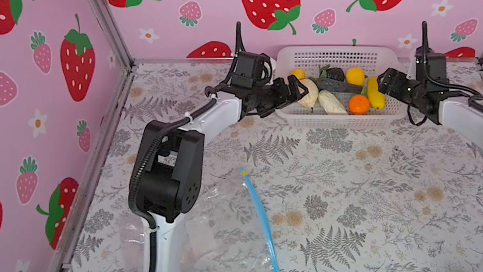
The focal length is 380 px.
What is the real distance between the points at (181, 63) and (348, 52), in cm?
53.7
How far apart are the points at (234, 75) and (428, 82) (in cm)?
42.1
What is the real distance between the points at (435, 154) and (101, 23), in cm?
102.7
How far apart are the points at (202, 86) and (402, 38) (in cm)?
65.5
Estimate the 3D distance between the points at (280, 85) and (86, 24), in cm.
58.8
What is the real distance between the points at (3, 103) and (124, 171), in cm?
33.7
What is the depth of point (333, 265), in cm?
84.1
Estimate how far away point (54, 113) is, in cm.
87.5
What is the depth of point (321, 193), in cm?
95.2
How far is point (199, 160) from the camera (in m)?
0.587
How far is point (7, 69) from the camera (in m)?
0.741
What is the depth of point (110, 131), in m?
1.104
